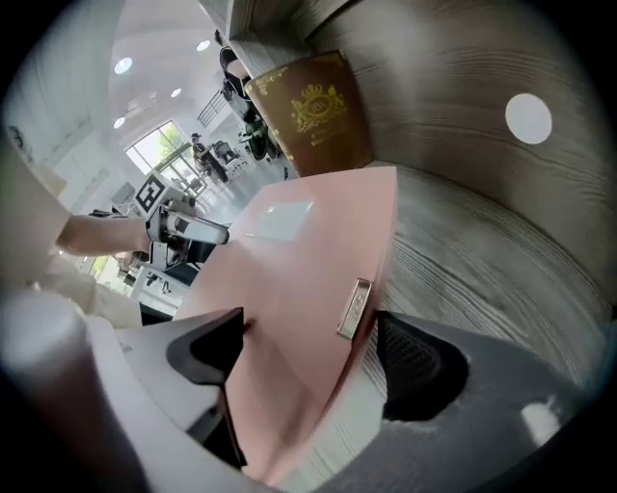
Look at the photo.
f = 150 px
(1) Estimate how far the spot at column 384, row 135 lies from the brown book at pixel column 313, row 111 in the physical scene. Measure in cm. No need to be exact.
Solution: around 13 cm
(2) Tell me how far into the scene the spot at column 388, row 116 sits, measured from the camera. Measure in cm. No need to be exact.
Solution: around 17 cm
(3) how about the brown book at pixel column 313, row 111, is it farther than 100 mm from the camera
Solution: yes
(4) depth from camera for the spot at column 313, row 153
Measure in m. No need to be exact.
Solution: around 0.23 m
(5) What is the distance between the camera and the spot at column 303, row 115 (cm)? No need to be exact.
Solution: around 18 cm
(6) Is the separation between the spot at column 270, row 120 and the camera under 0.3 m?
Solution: yes
